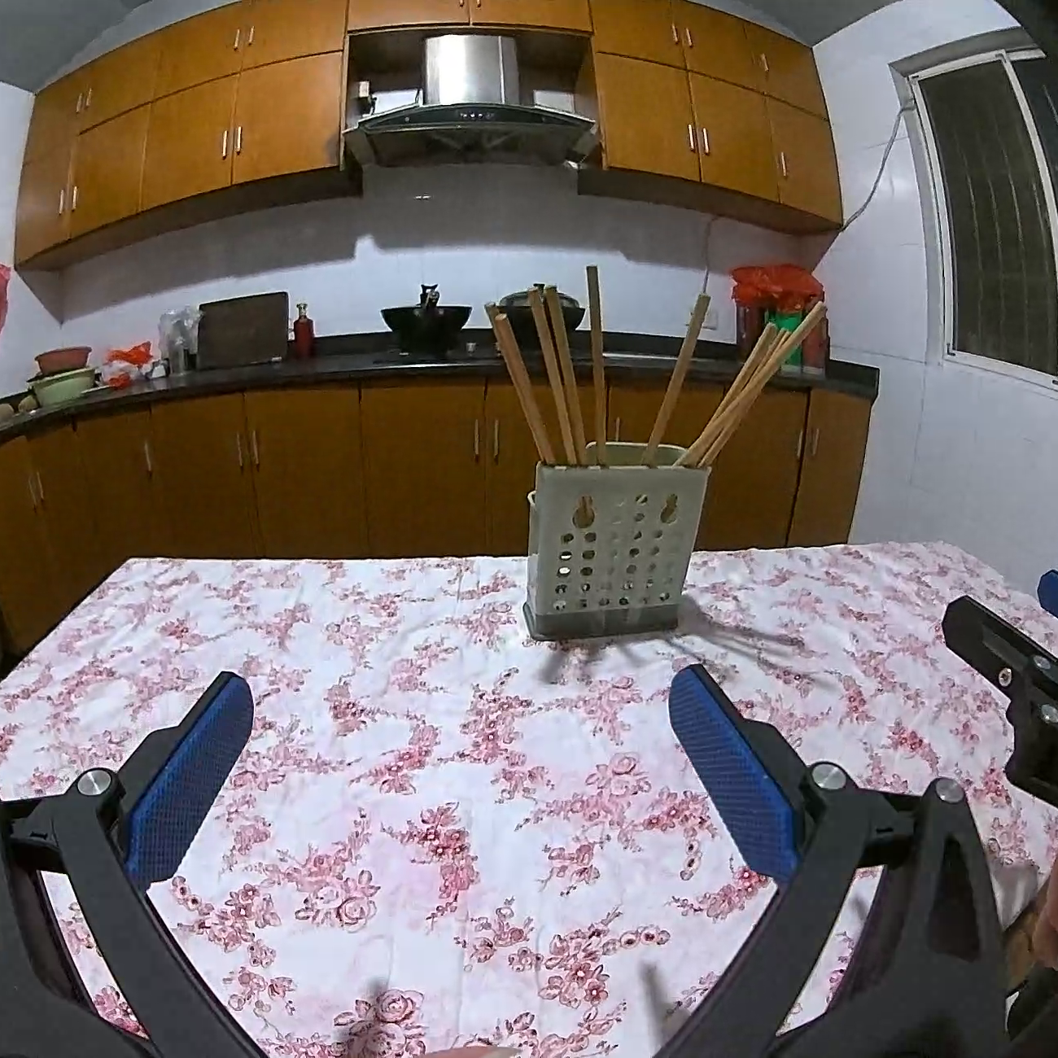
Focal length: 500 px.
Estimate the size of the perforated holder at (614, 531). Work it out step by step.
Real span ~ 15.7 cm
Edges: (612, 634), (621, 443)
Span in pixels = sqrt((621 - 612)**2 + (634 - 443)**2) = 191 px
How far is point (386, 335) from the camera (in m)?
1.928
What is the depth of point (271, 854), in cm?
20.4
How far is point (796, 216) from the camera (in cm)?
146.3
